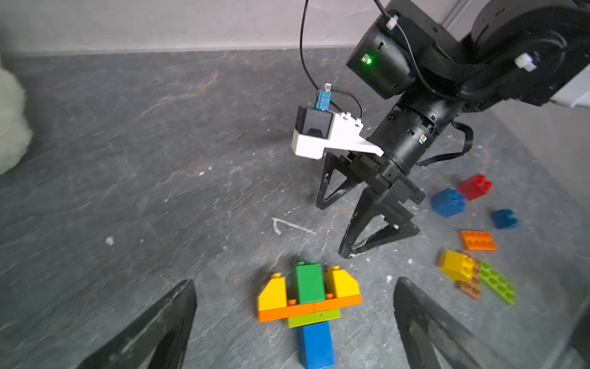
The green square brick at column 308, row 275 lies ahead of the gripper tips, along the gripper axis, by 11.2 cm.
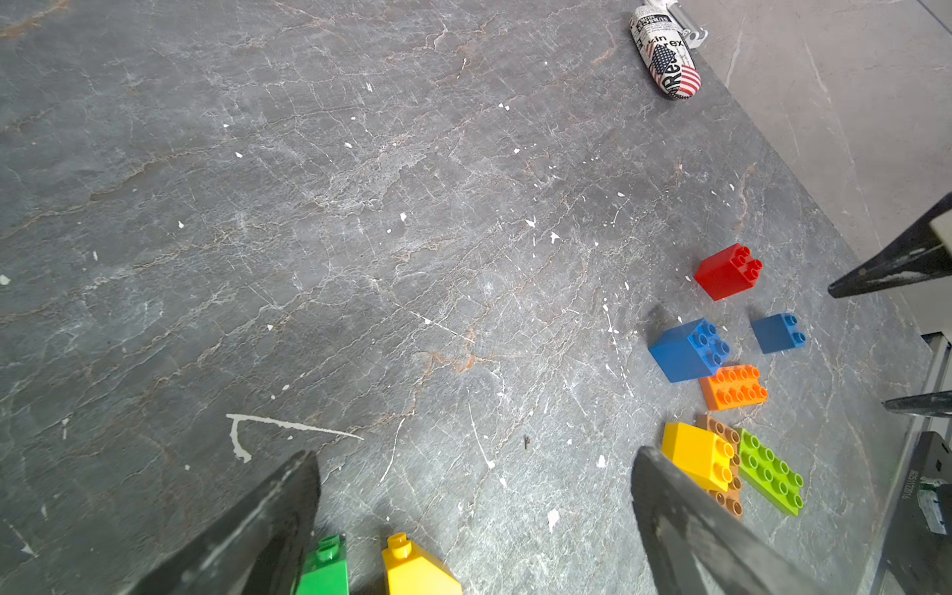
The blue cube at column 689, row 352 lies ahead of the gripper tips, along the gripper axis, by 14.2 cm.
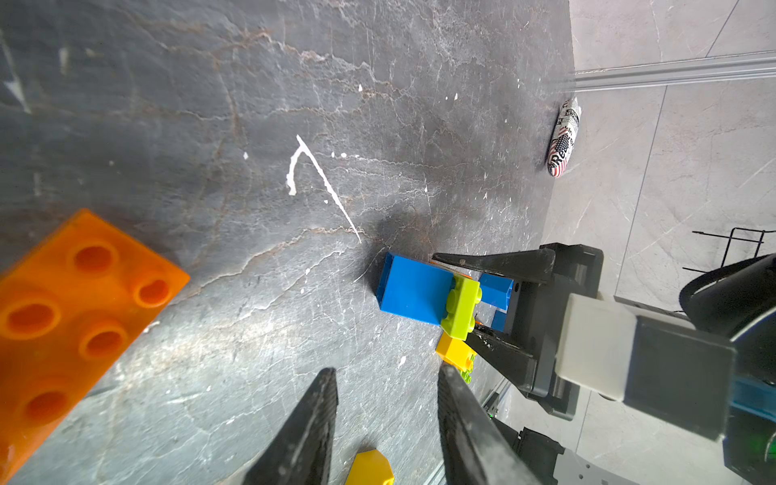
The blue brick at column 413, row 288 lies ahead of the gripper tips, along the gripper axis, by 7.2 cm.
